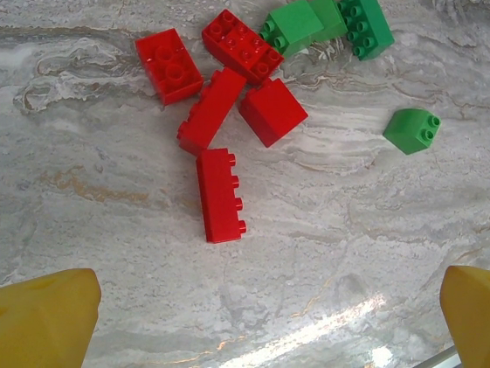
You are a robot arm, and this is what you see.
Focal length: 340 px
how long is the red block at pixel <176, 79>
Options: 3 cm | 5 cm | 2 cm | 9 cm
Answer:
5 cm
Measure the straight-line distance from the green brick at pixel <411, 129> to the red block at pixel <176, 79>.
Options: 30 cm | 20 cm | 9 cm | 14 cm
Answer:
20 cm
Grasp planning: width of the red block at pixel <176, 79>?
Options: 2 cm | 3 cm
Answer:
3 cm
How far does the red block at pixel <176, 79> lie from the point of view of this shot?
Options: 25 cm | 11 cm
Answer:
25 cm
